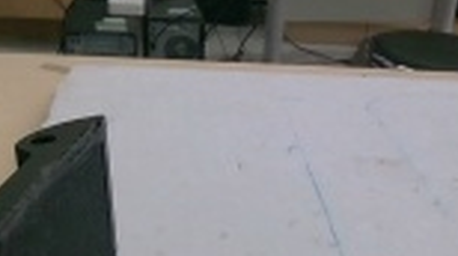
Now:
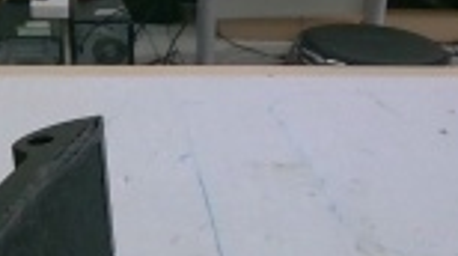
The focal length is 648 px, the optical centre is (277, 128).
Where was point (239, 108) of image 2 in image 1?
[338, 106]
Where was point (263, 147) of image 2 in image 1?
[364, 143]
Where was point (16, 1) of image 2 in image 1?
out of view
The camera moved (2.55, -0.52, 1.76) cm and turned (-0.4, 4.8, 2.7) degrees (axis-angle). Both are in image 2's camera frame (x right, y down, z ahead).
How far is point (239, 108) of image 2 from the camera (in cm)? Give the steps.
Match in image 1: (338, 106)
Lens distortion: small
Corrected for the turn = (338, 106) rotated by (0.4, -4.8, -2.7) degrees = (282, 100)
Parallax in x = 282 - 239 = 43 px
Pixels from centre = 282 - 277 = 5 px
Depth = (focal length * move right - pixels from centre * move ahead) / parallax = (648 * 2.55 - 5 * 1.76) / 43 = (1652.4 - 8.8) / 43 = 1643.6 / 43 = 38.2 cm
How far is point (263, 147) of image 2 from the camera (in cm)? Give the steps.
Match in image 1: (364, 143)
Lens distortion: small
Corrected for the turn = (364, 143) rotated by (0.4, -4.8, -2.7) degrees = (310, 136)
Parallax in x = 310 - 263 = 47 px
Pixels from centre = 310 - 277 = 33 px
Depth = (focal length * move right - pixels from centre * move ahead) / parallax = (648 * 2.55 - 33 * 1.76) / 47 = (1652.4 - 58.08) / 47 = 1594.32 / 47 = 33.9 cm
